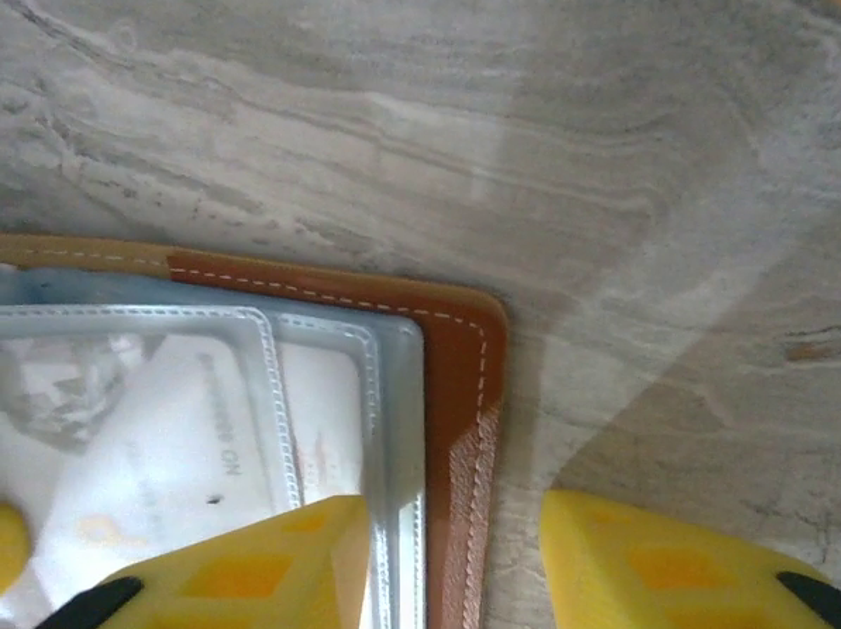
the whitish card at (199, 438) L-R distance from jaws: Left by 0.04m.
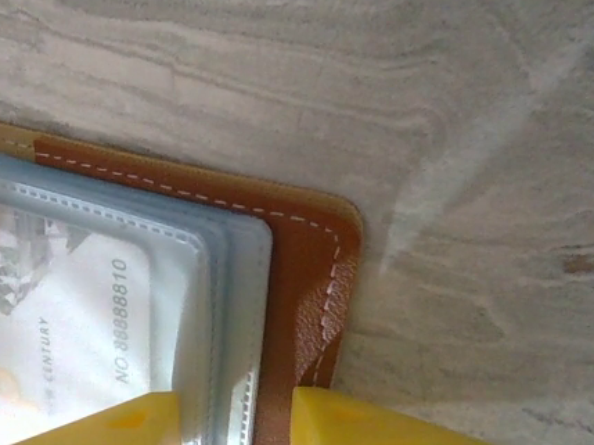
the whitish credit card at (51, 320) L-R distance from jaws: Left by 0.03m.
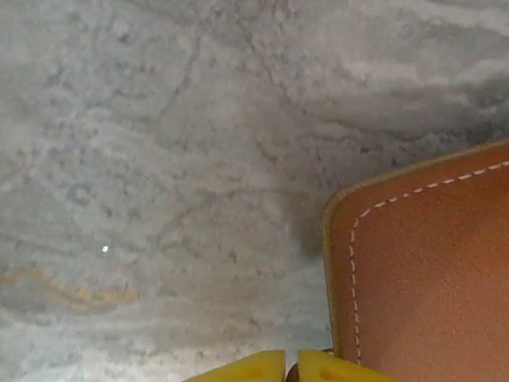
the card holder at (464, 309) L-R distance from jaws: Right by 0.04m.
